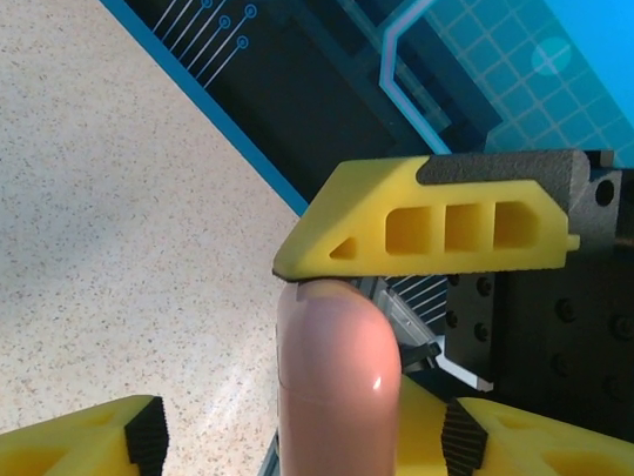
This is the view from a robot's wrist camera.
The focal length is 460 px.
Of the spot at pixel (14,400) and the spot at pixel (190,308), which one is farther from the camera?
The spot at pixel (190,308).
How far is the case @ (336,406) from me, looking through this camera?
7.1 cm.
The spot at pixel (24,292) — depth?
34.0 cm.
